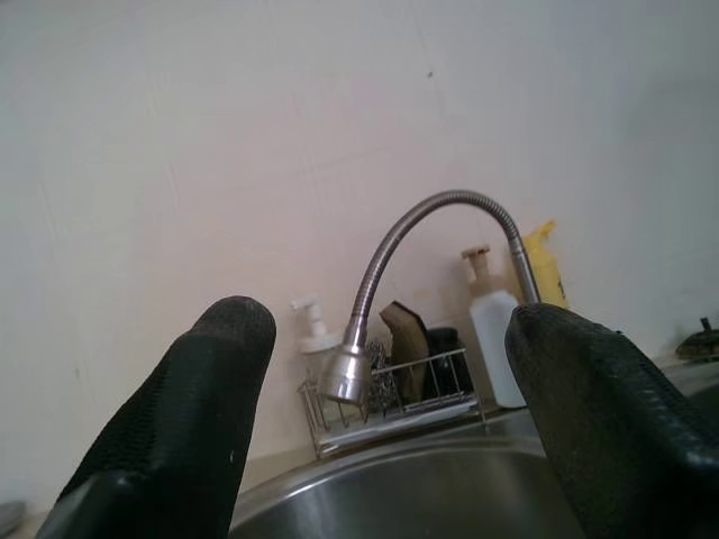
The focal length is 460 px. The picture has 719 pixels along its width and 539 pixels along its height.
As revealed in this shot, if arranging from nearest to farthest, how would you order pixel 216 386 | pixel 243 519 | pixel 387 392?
pixel 216 386 < pixel 243 519 < pixel 387 392

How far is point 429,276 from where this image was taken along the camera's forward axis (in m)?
0.606

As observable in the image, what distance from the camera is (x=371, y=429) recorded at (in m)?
0.536

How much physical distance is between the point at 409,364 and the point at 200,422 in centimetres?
47.8

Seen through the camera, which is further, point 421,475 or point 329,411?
point 329,411

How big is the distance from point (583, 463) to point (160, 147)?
70.9cm

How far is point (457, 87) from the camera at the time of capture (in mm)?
624

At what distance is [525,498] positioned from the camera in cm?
43.0

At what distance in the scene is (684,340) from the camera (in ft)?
1.900

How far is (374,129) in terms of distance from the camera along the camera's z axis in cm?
63.0

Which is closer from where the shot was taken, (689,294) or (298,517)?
(298,517)

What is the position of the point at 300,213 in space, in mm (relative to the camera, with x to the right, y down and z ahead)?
(-87, -79, 631)

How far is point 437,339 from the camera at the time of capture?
1.853ft

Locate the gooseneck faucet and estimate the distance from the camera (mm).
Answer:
(375, 266), 397 mm

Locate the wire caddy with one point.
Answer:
(388,394)

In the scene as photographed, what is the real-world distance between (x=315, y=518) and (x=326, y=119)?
49.3cm

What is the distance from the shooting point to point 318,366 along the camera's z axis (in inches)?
22.40

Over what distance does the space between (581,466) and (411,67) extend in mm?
640

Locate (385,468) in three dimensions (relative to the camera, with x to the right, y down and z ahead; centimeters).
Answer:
(2.4, 21.3, 49.7)
